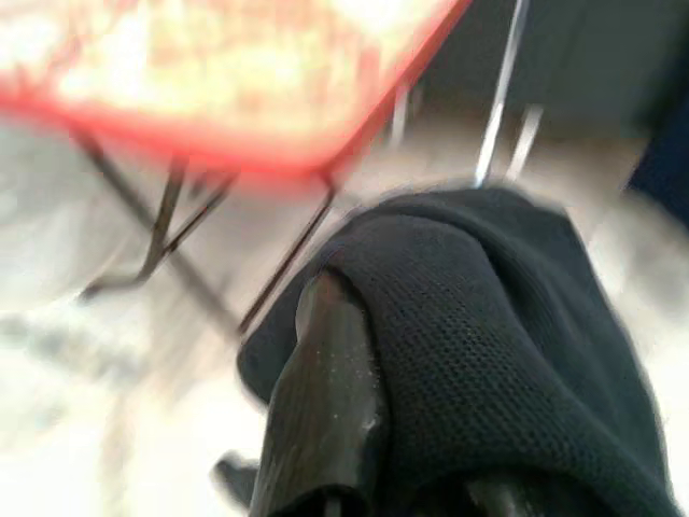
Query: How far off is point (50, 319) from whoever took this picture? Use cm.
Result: 90.7 centimeters
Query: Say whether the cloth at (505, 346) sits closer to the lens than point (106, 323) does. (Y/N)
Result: Y
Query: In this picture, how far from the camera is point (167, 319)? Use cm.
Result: 91.9 centimeters
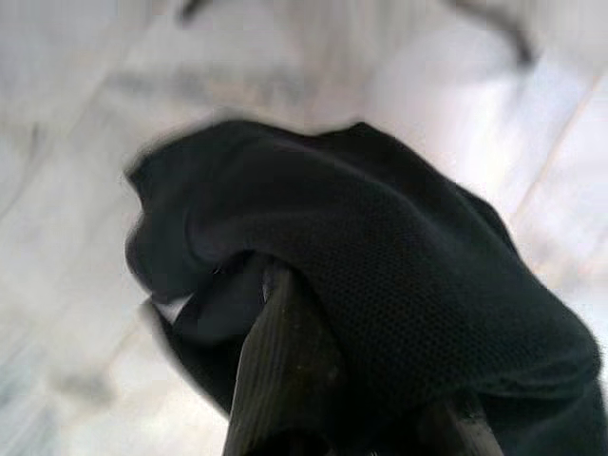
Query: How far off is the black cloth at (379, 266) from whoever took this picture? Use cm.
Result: 6.2 centimeters
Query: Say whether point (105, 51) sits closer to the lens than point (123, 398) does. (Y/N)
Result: N
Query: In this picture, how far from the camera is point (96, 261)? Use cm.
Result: 67.7 centimeters
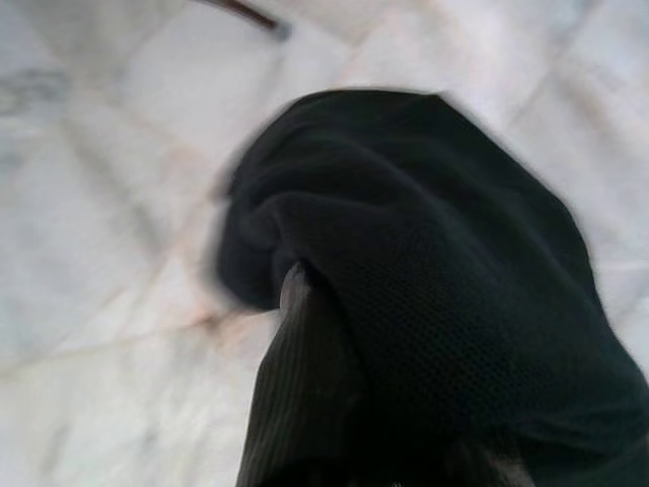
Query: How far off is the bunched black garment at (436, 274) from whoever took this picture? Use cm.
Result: 6.1 centimeters
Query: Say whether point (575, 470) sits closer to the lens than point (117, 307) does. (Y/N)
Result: Y
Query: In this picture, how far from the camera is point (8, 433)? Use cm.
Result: 73.7 centimeters
